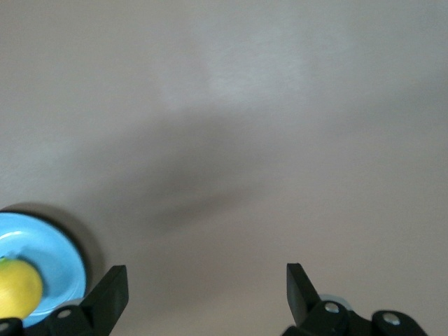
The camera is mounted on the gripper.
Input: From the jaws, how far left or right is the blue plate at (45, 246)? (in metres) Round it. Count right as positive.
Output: -0.25
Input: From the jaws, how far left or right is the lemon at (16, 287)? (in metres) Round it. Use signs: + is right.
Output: -0.27
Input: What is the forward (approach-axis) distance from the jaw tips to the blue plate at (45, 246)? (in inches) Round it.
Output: 9
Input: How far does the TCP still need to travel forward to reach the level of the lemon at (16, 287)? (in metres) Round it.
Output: 0.19
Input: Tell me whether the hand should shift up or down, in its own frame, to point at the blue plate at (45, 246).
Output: down
